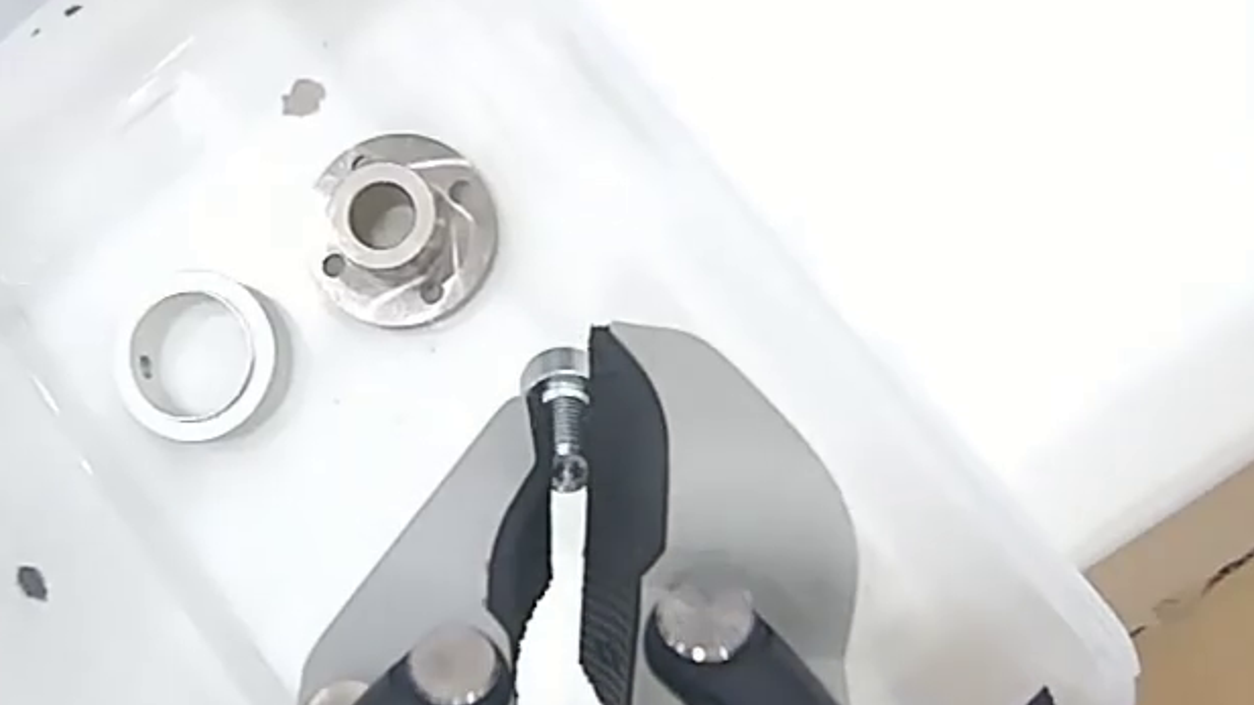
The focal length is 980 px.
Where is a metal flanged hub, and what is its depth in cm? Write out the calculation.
Position in the image: (407, 210)
Edge pixels: (403, 134), (411, 325)
Size in pixels = √((411 − 403)² + (325 − 134)²) = 191 px
Real size ≈ 5.9 cm
Distance from the camera = focal length × real size / size in pixels = 980 × 5.9 / 191 = 30.3 cm
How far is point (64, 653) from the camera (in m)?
0.261
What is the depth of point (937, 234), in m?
0.288
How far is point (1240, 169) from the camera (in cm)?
28.3
